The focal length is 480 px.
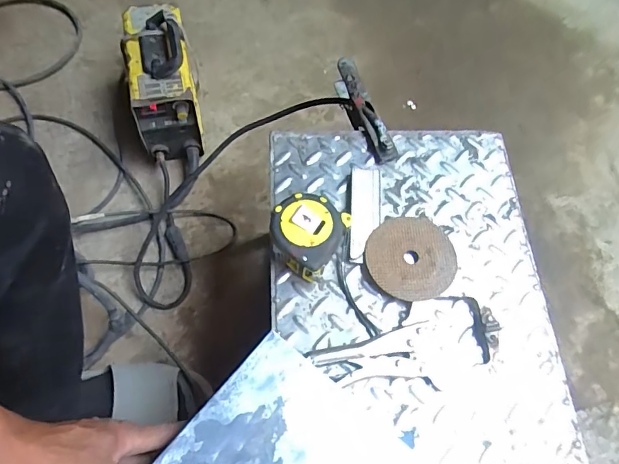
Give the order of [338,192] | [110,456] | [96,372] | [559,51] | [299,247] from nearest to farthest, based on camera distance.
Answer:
1. [110,456]
2. [299,247]
3. [338,192]
4. [96,372]
5. [559,51]

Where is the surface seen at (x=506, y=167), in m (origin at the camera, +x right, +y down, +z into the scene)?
(0.247, -0.081, 0.599)

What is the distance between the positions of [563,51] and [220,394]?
1123mm

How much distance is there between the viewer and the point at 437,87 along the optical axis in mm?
1061

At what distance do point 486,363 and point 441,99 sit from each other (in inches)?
28.11

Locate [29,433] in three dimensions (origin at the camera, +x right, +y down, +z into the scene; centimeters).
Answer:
(-18.8, 13.5, 32.1)

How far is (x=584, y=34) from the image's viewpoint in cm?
116.1

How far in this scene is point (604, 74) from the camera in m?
1.106

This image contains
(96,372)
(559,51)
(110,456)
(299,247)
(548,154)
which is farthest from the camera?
(559,51)

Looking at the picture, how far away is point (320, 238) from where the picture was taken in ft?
1.639

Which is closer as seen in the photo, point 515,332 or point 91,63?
point 515,332

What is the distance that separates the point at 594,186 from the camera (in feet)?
3.165

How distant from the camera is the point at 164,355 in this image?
30.65 inches

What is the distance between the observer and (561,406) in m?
0.478

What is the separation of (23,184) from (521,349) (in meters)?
0.489

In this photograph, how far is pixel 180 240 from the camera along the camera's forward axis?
846 millimetres

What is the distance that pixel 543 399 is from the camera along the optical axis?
47.9cm

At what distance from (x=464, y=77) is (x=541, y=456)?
83.9 cm

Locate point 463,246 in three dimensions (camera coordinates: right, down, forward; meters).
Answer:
(0.177, 0.016, 0.549)

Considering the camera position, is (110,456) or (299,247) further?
(299,247)

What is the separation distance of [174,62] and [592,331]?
841 mm

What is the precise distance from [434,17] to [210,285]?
838 mm
